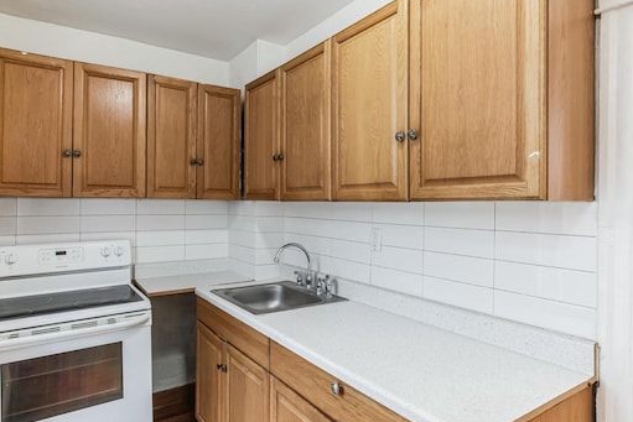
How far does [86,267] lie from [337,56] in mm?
1818

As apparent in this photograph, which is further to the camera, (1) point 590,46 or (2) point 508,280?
(2) point 508,280

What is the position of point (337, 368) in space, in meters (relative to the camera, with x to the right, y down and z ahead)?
(0.06, 0.48, 1.21)

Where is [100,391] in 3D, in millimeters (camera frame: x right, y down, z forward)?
(-1035, 863, 1826)

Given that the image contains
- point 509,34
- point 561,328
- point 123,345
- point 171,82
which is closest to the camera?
point 509,34

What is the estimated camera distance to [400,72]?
134 cm

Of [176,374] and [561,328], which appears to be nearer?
[561,328]

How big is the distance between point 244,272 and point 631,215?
203 cm

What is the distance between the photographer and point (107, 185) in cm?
206

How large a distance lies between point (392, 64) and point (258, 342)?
4.05 ft

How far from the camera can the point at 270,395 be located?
156cm

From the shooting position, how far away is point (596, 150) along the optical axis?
1173 mm

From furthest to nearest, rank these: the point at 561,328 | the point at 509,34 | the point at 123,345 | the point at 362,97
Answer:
the point at 123,345
the point at 362,97
the point at 561,328
the point at 509,34

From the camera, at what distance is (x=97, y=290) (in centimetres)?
218

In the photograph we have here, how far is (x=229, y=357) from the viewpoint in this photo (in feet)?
6.17

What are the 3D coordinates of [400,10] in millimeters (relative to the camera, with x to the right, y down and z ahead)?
(294, -708, 1338)

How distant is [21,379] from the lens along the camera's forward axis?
1636 mm

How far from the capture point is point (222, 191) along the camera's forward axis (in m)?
2.43

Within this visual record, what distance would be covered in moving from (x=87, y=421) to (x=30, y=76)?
1.69 m

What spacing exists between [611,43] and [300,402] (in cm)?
150

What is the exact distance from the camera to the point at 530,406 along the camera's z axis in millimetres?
1010

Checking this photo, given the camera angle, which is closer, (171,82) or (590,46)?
(590,46)

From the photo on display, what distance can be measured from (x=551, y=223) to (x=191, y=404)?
245 centimetres
